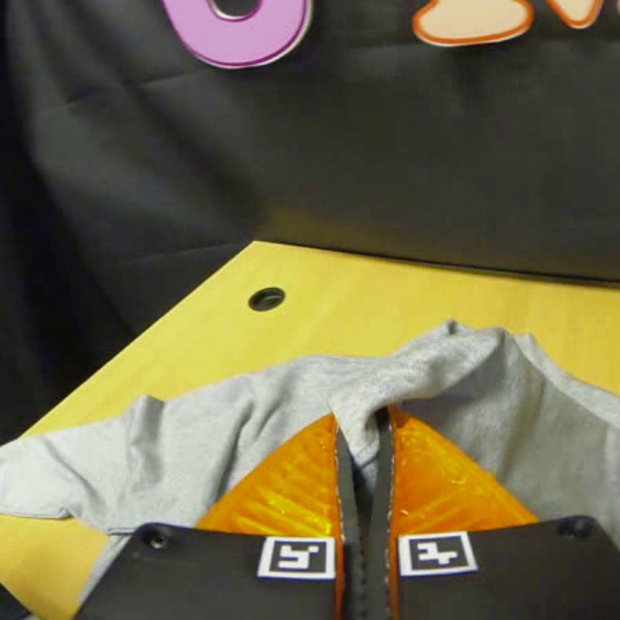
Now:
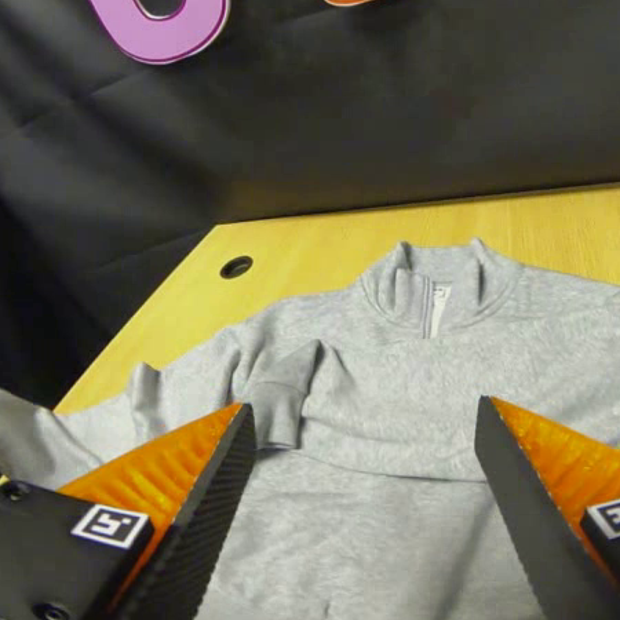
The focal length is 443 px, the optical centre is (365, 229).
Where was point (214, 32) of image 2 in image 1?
[288, 45]
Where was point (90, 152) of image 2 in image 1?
[135, 145]
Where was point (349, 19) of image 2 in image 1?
[439, 59]
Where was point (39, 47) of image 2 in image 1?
[96, 25]
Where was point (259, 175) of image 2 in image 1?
[310, 205]
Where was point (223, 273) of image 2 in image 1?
[252, 302]
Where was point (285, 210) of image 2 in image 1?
[331, 245]
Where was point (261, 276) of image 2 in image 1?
[290, 316]
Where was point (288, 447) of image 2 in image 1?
hidden
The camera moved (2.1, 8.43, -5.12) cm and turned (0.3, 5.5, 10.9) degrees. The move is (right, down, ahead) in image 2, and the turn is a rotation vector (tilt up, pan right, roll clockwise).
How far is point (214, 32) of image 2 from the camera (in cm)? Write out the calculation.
Same point in image 1: (288, 45)
Lens distortion: too large to triangulate
Depth by eye ≈ 54.7 cm
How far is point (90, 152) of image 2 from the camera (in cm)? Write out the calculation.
Same point in image 1: (135, 145)
Lens distortion: too large to triangulate
Depth by eye ≈ 68.4 cm
